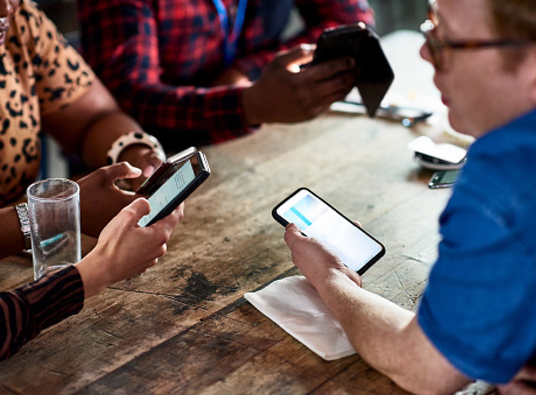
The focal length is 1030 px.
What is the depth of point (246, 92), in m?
1.66
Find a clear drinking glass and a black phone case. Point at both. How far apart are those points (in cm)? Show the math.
Clear drinking glass: at (54, 224), depth ≈ 126.5 cm
Black phone case: at (340, 214), depth ≈ 132.9 cm
Difference in the image plane ≈ 35.5 cm
Depth difference = 132.9 − 126.5 = 6.4 cm
Distance = √(difference in the image plane² + depth difference²) = √(35.5² + 6.4²) = 36.1 cm
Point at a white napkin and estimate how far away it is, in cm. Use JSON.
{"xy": [303, 316], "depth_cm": 119.9}
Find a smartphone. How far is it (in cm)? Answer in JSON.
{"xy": [329, 229], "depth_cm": 130.6}
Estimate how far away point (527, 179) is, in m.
0.97
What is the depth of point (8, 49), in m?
1.52
